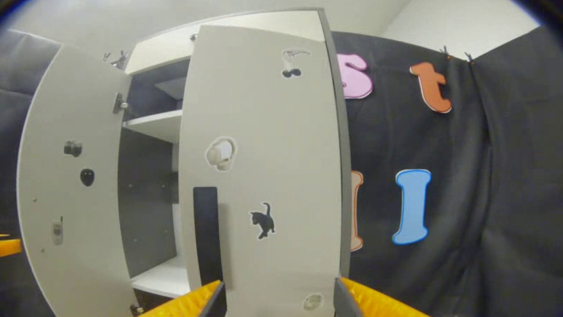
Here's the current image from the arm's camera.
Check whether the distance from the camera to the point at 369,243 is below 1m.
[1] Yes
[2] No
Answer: [1]
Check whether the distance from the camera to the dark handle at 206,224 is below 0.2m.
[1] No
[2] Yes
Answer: [1]
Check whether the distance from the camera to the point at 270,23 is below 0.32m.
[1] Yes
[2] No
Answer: [2]
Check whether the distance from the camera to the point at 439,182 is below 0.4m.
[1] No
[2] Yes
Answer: [1]
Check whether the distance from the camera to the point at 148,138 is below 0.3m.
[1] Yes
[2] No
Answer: [2]
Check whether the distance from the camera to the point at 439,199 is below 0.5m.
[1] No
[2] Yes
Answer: [1]
